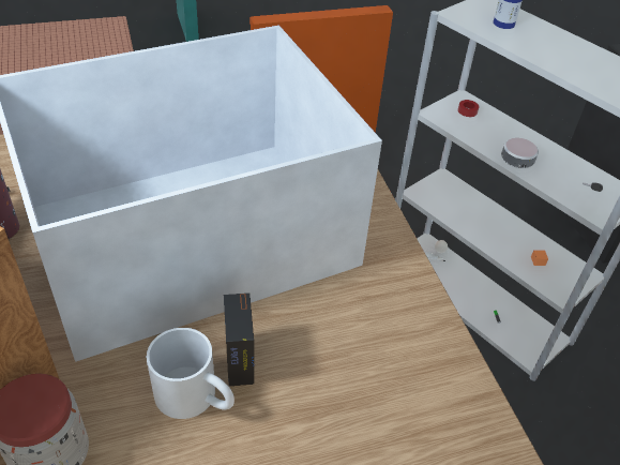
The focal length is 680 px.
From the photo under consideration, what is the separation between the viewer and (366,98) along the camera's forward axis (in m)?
2.319

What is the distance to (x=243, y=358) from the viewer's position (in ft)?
2.548

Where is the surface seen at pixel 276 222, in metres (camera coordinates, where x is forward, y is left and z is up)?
(0.824, 0.040, 0.012)

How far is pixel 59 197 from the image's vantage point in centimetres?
102.0

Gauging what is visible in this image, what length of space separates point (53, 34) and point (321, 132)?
1.493 meters

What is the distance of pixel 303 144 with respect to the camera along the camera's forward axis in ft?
3.360

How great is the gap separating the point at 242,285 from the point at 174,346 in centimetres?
12.7

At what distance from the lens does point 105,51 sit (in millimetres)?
2060

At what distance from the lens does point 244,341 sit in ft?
2.475

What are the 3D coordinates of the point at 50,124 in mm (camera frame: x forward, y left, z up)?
(935, 354, 147)

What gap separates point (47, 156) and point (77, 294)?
0.296 meters

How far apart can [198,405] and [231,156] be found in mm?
471

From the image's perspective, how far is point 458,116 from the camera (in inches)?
71.12

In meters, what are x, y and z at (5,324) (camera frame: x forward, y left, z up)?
(0.664, 0.295, -0.089)

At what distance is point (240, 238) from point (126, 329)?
0.587 ft

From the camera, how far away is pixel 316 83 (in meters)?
0.921

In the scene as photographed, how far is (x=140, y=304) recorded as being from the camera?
813 millimetres
